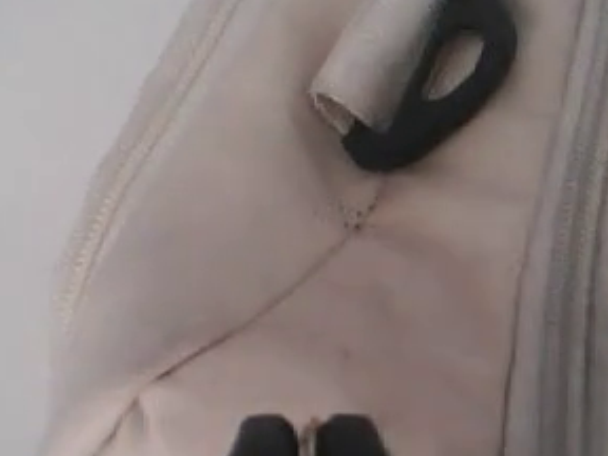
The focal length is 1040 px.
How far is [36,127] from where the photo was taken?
1.516 ft

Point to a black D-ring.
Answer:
[431, 72]

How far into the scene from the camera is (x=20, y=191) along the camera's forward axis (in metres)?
0.436

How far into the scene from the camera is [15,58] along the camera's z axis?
50.0 cm

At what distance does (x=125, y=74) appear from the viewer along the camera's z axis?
47.4 cm

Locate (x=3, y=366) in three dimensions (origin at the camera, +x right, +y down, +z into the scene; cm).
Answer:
(-10.8, 5.0, 37.4)

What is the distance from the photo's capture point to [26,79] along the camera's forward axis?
0.487 m

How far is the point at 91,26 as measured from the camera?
0.504 m

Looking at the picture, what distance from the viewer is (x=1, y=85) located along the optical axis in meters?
0.487

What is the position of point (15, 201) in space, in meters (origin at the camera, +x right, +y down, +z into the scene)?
(-0.120, -0.011, 0.433)

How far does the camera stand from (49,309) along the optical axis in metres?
0.390
